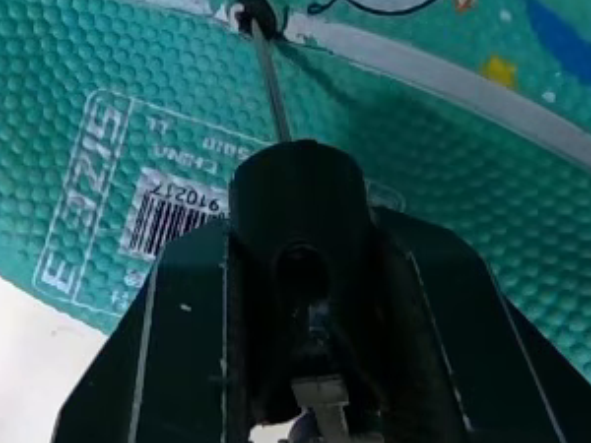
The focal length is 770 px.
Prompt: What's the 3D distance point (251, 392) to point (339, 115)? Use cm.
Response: Approx. 4 cm

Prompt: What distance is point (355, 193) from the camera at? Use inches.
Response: Approx. 4 in

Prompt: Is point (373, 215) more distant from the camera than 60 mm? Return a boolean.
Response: True

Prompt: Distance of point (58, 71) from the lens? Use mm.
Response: Approx. 112 mm

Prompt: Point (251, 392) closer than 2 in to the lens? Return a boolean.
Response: False

